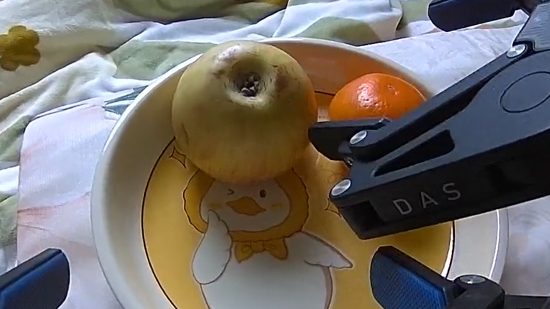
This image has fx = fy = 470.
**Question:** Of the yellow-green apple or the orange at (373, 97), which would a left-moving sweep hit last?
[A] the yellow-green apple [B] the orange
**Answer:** A

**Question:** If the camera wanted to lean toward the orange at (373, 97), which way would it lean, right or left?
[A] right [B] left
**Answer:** A

